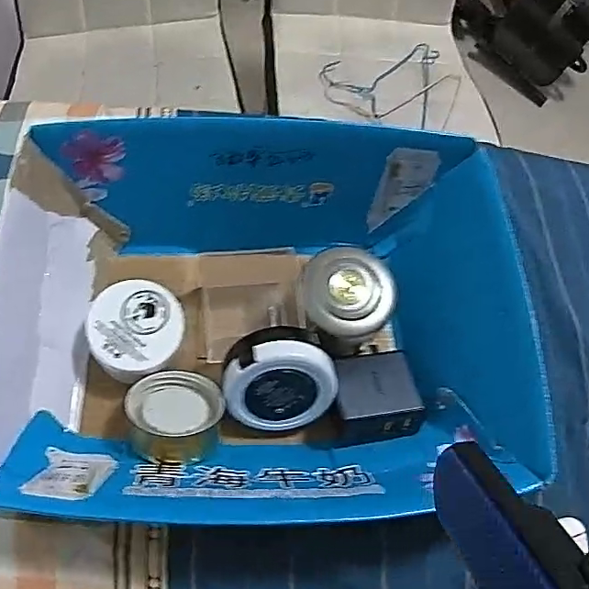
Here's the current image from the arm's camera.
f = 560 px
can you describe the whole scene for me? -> an open blue cardboard carton with chinese writing on it holds a few round containers and a dark boxy item. it sits on striped and patterned fabric, with pale seating and a wire hanger behind it. part of a dark gripper pokes in at the lower right.
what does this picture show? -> it shows an open blue cardboard box with some round tins, white round items and a dark block-shaped object inside.
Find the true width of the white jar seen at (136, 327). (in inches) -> 2.7
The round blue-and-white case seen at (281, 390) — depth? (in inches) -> 14.2
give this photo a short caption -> small items in a blue carton
